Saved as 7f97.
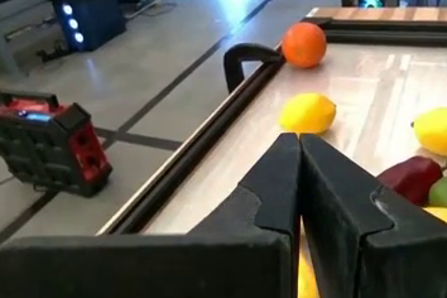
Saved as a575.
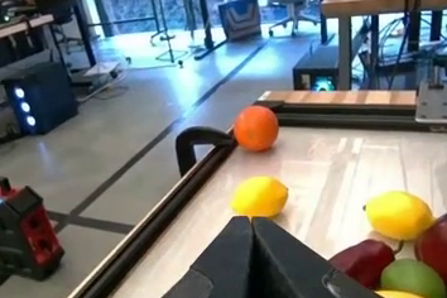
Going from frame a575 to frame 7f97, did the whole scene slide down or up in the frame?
Up

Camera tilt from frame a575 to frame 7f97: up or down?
Down

